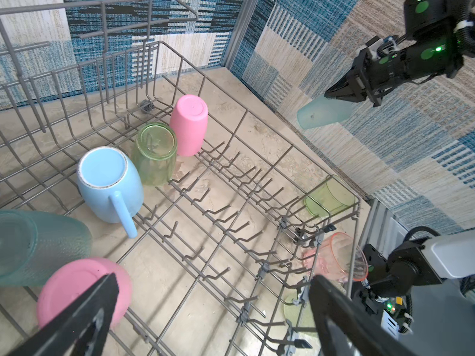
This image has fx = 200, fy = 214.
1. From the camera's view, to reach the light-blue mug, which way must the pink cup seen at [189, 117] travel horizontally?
left
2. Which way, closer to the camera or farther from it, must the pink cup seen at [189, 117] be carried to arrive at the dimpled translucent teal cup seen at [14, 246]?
closer
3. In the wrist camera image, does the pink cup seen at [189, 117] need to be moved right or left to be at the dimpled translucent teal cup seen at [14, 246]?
left
